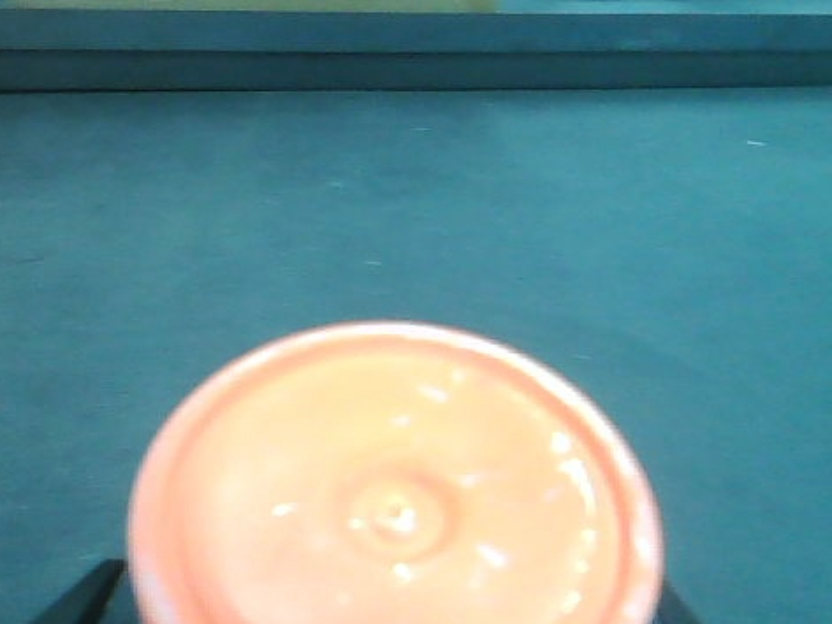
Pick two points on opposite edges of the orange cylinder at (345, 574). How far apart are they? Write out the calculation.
Real size ≈ 5.1 cm
Endpoints: (132, 574), (660, 574)
Size in the image = 660 - 132 = 528 px
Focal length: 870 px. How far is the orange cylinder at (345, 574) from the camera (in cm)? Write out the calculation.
Depth = focal length · real size / size in the image = 870 · 5.1 / 528 = 8.4 cm
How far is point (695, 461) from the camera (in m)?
0.517
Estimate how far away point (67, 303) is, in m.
0.602
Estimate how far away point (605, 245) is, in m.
0.681
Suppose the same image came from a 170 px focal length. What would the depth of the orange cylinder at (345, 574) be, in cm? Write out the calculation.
Depth = focal length · real size / size in the image = 170 · 5.1 / 528 = 1.6 cm
